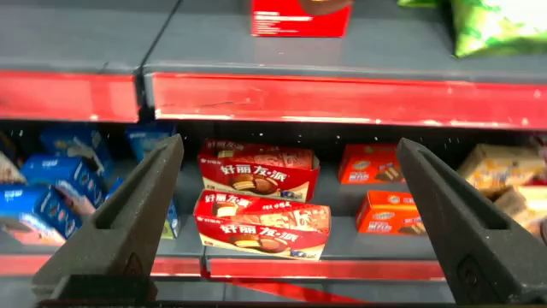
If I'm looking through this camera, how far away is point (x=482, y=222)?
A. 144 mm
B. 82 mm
B.

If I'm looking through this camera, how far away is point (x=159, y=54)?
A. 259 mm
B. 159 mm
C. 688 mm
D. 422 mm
A.

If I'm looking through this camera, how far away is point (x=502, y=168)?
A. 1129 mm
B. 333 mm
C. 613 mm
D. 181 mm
C.

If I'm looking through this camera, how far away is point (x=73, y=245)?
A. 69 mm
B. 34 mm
A.

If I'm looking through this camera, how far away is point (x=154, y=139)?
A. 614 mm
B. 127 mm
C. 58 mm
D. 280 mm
A.

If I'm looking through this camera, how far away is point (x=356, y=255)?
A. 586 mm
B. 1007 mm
A.

